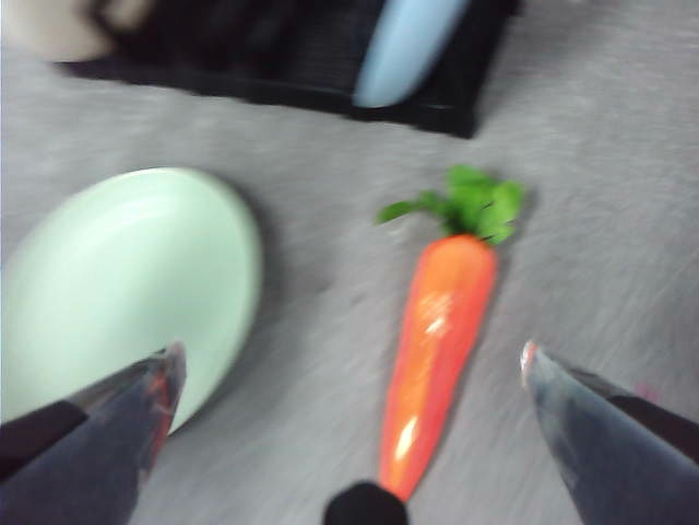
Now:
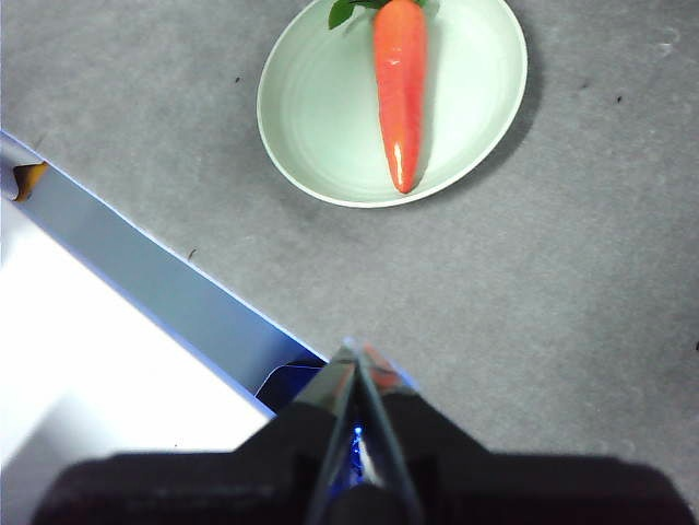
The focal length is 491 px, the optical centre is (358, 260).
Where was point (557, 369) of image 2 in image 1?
out of view
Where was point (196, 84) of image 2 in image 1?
out of view
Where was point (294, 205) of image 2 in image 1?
hidden
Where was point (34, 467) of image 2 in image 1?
out of view
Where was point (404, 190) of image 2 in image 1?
hidden
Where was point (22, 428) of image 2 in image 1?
out of view
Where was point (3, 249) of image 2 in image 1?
out of view
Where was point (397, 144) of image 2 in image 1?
hidden
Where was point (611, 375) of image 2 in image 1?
out of view
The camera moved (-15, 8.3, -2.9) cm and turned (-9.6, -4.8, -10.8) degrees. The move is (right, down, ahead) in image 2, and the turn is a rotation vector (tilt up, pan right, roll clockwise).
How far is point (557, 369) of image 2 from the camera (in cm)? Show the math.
Same point in image 1: out of view, so can't triangulate
Estimated depth ~ 29.6 cm
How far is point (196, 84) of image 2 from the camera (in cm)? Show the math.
Same point in image 1: out of view, so can't triangulate
Estimated depth ~ 44.0 cm
